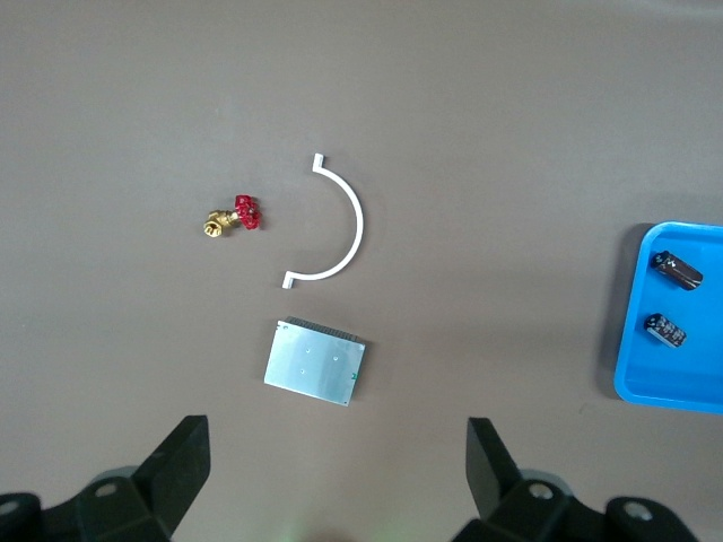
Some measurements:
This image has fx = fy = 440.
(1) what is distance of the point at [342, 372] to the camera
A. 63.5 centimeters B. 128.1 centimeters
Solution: A. 63.5 centimeters
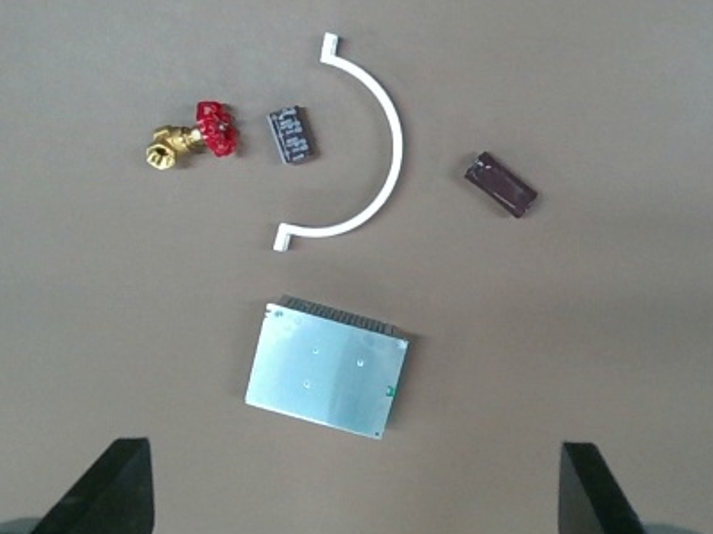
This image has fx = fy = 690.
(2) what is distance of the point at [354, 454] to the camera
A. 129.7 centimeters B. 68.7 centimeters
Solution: B. 68.7 centimeters
